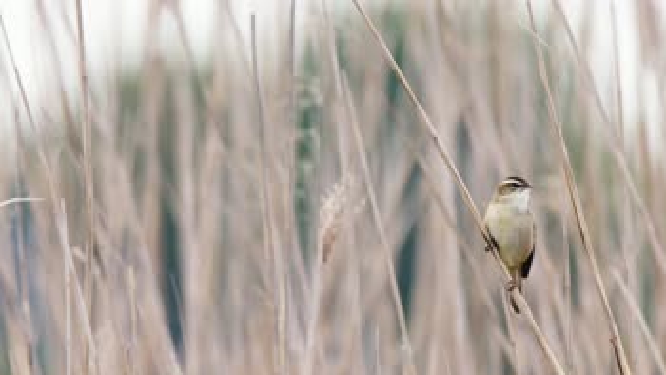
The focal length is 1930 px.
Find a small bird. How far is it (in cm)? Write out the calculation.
Location: (512, 229)
Endpoints: (509, 177), (518, 313)
Size in the image = sqrt((518 - 509)**2 + (313 - 177)**2) = 136 px
True size ~ 11.5 cm
Depth = focal length * true size / size in the image = 1930 * 11.5 / 136 = 163.2 cm
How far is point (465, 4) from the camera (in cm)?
151.1
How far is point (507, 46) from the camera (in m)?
1.513
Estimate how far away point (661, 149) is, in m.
1.378
